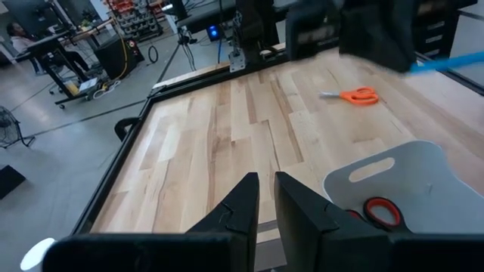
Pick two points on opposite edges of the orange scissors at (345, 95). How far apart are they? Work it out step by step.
Physical span: about 11.7 cm
Edge pixels: (321, 95), (377, 95)
Span in the image = 377 - 321 = 56 px
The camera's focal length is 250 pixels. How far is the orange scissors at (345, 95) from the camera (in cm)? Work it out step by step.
Depth = focal length * physical span / span in the image = 250 * 11.7 / 56 = 52.2 cm
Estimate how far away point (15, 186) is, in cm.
257.3
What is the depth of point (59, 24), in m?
3.850
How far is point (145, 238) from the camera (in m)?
0.035
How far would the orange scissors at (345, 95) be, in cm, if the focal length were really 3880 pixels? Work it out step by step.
Depth = focal length * physical span / span in the image = 3880 * 11.7 / 56 = 810.6 cm
